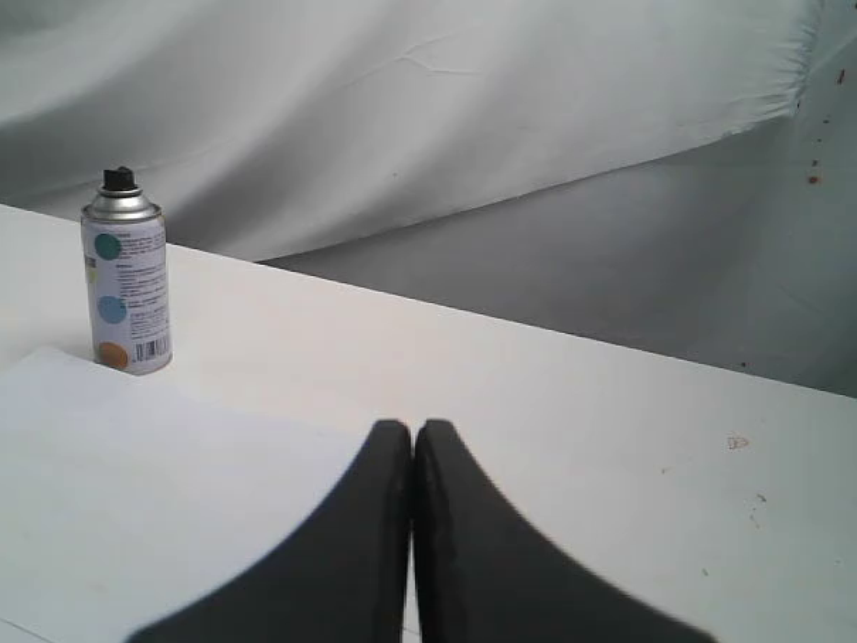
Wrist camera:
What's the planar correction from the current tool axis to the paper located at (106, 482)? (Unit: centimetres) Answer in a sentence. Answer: In the gripper's own frame, pointing the fingers straight at the paper located at (106, 482) calls for a shift of 18.2 cm to the left and 18.0 cm down.
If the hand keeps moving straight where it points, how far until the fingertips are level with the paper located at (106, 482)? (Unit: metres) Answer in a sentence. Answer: Counting only the direction the gripper points, the paper located at (106, 482) is ahead of the jaw tips by 0.274 m.
